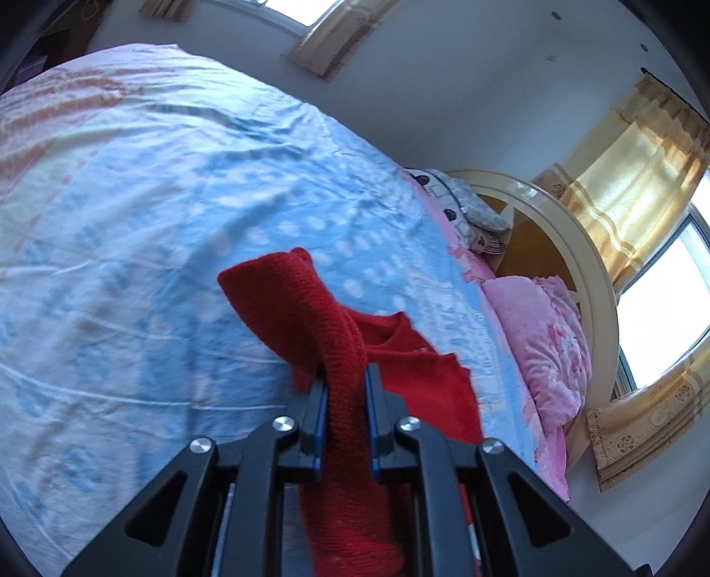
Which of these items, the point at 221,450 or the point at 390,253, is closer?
the point at 221,450

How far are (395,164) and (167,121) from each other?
1.124 metres

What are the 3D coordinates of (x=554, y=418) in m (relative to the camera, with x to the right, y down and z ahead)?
(0.606, 0.333, 0.565)

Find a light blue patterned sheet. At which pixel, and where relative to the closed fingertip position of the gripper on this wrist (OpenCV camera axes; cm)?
(155,222), offset (-17.6, -11.0, 6.8)

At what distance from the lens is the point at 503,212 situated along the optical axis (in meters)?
1.238

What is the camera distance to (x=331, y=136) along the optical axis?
2.535ft

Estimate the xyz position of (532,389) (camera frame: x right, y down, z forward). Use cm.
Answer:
(56.0, 25.6, 65.1)

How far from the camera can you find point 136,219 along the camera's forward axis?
0.185 meters

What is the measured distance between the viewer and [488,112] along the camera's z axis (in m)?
1.434

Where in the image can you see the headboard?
[590,266]

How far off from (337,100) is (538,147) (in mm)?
1359

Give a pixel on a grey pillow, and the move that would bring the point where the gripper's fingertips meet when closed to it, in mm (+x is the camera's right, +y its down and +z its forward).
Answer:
[471,204], offset (599, -510, 1017)

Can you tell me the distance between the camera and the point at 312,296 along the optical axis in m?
0.116

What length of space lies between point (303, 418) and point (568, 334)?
40.95 inches

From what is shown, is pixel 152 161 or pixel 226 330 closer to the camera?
pixel 226 330

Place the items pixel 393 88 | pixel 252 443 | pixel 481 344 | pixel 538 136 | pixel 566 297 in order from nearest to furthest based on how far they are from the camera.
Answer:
pixel 252 443 < pixel 481 344 < pixel 566 297 < pixel 538 136 < pixel 393 88

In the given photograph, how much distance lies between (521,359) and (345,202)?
0.679 metres

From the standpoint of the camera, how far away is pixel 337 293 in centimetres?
32.2

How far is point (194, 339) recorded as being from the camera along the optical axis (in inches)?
7.09

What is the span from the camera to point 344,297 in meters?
0.325

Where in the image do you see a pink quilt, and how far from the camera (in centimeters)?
[546,337], 70.2 centimeters

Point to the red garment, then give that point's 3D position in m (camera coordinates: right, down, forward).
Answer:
(311,311), at (-0.015, 0.003, 0.115)
